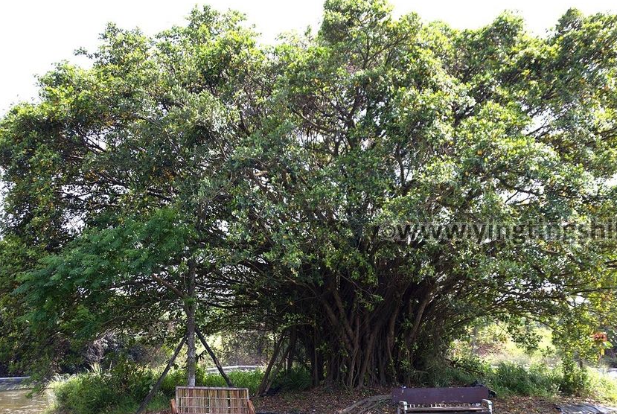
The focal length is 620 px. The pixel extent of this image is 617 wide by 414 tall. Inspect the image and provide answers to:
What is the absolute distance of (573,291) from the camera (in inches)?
518

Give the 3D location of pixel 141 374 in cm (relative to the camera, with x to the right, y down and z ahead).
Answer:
(-410, 410, 1518)

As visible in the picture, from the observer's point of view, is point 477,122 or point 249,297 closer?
point 477,122

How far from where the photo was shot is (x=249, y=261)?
13113 millimetres

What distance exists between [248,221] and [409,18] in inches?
191

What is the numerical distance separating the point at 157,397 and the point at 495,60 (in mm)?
10734

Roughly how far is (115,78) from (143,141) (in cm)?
143

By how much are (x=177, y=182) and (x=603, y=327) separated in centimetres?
1145

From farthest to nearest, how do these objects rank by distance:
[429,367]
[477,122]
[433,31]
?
[429,367], [433,31], [477,122]

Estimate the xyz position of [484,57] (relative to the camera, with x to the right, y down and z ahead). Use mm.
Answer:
(3424, -2907, 12139)

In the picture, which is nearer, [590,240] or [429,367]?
[590,240]

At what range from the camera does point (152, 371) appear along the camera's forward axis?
1693cm

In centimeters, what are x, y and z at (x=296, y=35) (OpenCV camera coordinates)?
(-25, -359, 1310)

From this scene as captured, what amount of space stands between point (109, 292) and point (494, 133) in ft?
25.3

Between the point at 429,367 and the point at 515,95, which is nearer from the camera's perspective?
the point at 515,95

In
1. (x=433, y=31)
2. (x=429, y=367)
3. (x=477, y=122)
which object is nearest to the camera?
(x=477, y=122)

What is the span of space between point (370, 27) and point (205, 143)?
3.84 metres

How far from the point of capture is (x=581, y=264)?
11146mm

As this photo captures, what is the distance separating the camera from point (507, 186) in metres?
10.7

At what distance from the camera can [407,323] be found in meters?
14.4

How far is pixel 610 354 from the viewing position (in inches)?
1067

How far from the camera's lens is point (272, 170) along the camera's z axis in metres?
11.7

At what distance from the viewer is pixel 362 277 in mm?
13173
